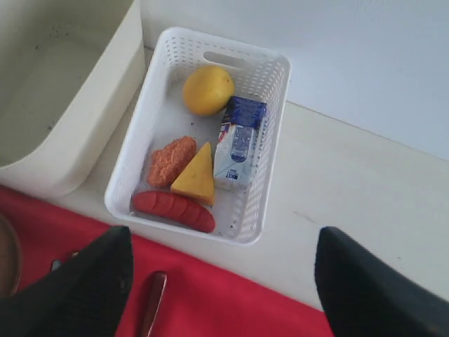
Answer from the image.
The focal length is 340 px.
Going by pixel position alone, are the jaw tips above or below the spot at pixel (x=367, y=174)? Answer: In the image, the jaw tips are below the spot at pixel (x=367, y=174).
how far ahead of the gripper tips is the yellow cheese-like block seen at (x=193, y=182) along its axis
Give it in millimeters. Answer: Looks like 243 millimeters.
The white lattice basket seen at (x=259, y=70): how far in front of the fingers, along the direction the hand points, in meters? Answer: 0.313 meters.
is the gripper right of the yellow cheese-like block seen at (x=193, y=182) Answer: yes
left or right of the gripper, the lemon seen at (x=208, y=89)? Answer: Easy: left.
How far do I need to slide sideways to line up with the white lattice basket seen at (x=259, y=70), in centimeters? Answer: 4.5 centimeters right or so.
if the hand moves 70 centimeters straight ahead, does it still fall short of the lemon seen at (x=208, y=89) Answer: no
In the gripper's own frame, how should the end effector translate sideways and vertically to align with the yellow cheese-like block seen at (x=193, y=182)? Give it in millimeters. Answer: Move the gripper 30 millimeters left and 87 millimeters down.
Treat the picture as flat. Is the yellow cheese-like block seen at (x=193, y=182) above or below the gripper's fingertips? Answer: The yellow cheese-like block seen at (x=193, y=182) appears above the gripper's fingertips in the picture.
